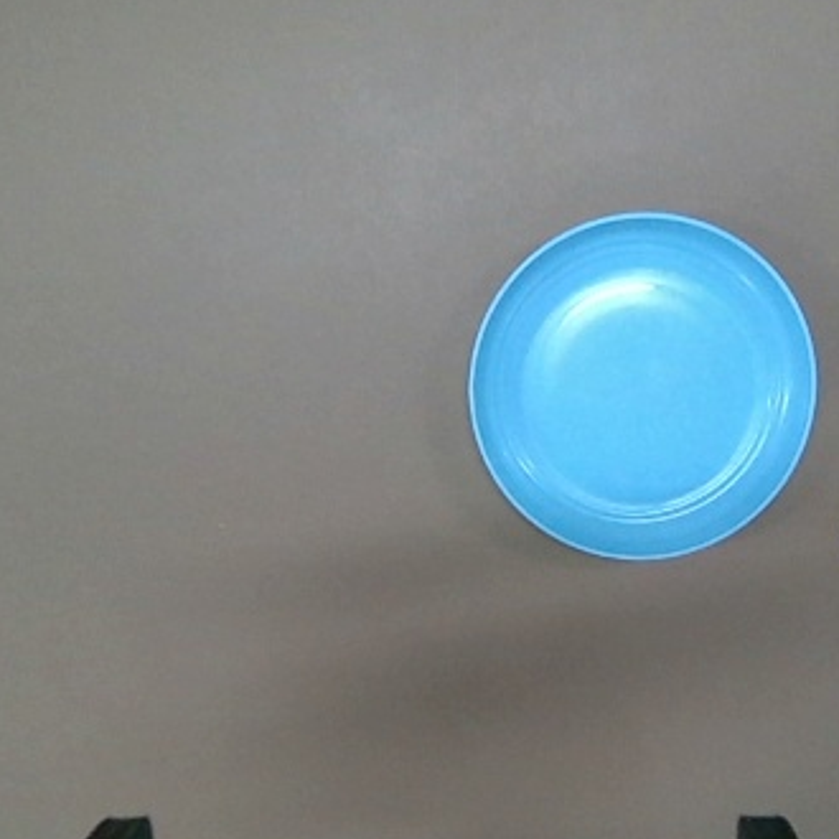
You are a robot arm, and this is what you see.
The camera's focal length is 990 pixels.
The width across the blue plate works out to 0.197 metres.
